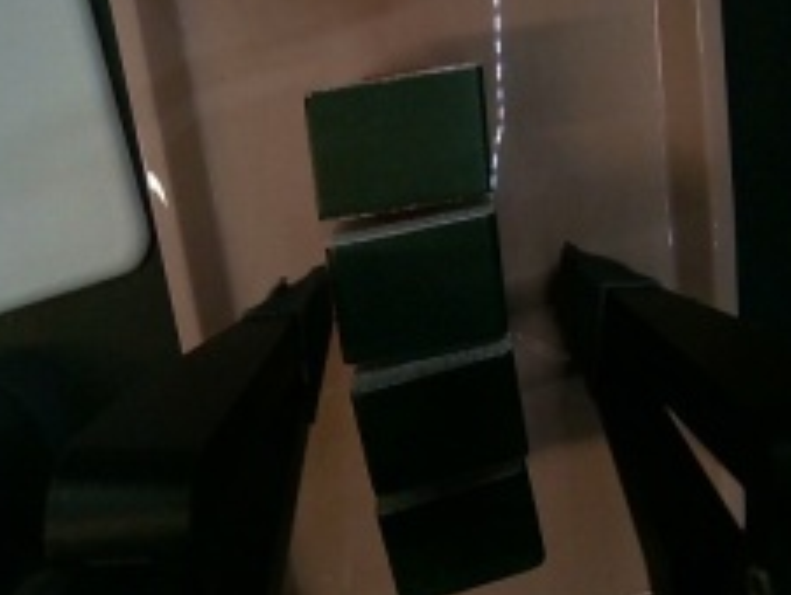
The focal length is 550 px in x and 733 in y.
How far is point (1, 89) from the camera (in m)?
0.15
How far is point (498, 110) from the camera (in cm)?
15.6
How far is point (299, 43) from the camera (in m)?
0.15
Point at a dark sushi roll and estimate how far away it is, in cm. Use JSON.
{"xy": [418, 299], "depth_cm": 12.4}
